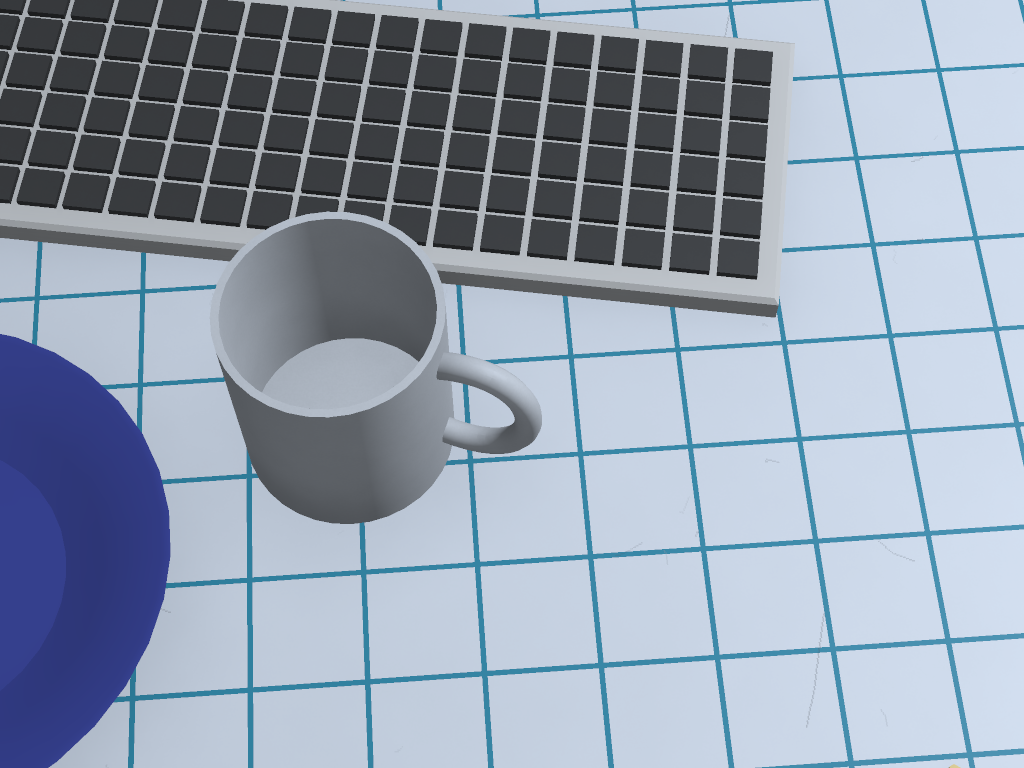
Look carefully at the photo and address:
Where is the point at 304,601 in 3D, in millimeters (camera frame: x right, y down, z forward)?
(-77, 81, 671)

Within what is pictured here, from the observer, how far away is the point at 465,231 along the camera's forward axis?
72.4 cm

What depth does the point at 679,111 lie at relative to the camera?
0.754 metres

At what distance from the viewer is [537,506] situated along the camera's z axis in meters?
0.688

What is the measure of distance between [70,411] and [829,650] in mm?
300

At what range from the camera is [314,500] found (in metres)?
0.668

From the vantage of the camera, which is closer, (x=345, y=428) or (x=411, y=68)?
(x=345, y=428)

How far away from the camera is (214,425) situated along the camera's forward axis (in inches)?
27.73

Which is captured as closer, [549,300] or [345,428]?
[345,428]

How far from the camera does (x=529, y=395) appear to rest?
2.074ft

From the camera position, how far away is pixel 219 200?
0.732m

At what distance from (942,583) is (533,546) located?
153 mm

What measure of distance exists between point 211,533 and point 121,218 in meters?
0.140

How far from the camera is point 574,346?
2.361 ft

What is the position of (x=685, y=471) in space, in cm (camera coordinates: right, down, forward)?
(6.7, 3.4, 69.4)

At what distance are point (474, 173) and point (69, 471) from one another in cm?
20.1

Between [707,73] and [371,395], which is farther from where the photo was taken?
[707,73]
